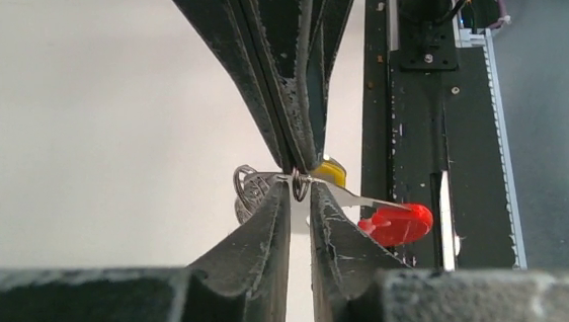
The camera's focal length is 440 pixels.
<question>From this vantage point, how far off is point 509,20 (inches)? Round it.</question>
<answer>22</answer>
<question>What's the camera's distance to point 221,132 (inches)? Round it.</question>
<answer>21</answer>
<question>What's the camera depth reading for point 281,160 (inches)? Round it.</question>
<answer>5</answer>
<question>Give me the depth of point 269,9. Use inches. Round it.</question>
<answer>4</answer>
